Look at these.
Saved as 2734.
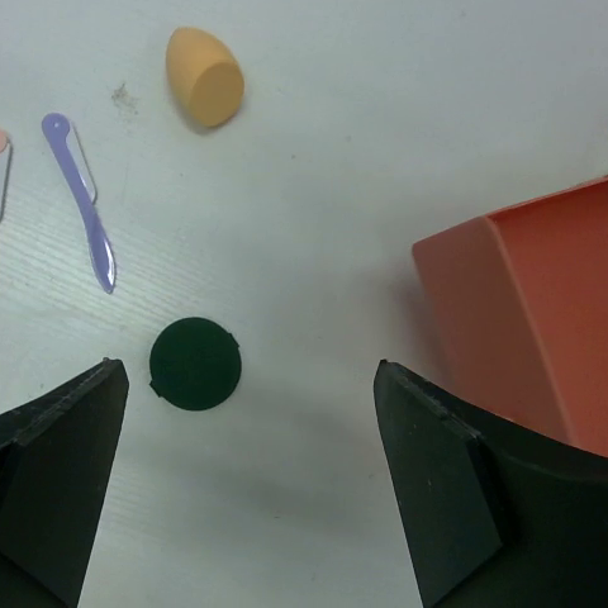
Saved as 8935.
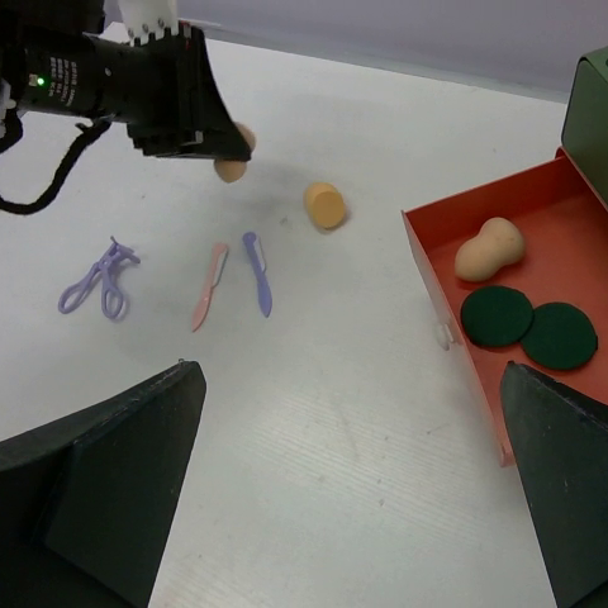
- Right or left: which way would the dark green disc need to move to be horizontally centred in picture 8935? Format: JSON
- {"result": "left"}
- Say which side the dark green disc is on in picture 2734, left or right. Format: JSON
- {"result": "left"}
